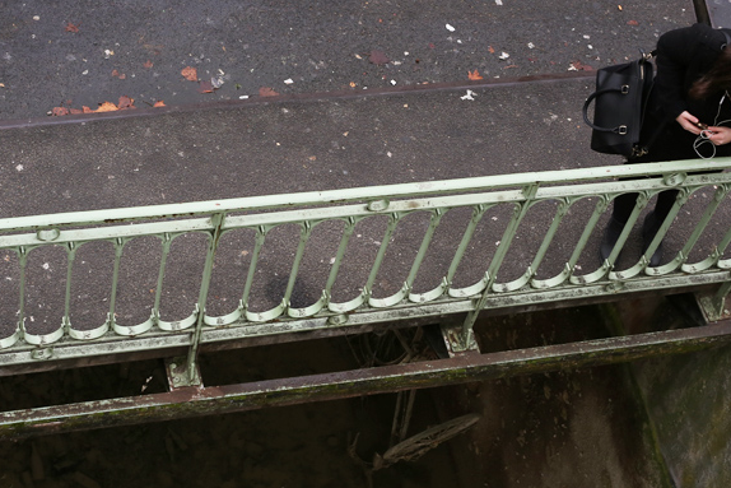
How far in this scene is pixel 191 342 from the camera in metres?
5.06

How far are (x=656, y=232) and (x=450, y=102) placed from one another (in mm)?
1724

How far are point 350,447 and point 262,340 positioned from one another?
4.24 metres

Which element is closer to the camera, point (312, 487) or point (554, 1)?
point (554, 1)

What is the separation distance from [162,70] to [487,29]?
238 centimetres

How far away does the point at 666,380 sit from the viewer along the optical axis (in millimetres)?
6976

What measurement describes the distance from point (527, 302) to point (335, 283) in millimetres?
1103

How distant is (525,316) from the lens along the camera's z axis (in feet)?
27.0

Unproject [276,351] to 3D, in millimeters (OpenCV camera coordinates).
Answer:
(-862, 1040, 9363)

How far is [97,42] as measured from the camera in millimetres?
6555

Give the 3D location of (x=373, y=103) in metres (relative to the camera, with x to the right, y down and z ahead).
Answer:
(0.05, -0.94, 6.53)

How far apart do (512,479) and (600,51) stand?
3.93 metres

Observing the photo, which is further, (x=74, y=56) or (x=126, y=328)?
(x=74, y=56)

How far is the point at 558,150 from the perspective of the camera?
6456mm

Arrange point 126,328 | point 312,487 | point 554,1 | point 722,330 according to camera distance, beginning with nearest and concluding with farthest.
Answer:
1. point 126,328
2. point 722,330
3. point 554,1
4. point 312,487

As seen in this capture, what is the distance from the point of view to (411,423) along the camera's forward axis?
9.59 meters

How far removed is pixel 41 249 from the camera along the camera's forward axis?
542 cm

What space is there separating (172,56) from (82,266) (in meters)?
1.87

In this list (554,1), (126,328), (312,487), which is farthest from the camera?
(312,487)

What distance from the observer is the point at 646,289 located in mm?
5761

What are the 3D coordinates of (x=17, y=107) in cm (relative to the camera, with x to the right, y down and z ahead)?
(-225, -88, 615)

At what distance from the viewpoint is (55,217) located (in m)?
4.02

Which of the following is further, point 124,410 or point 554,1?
point 554,1
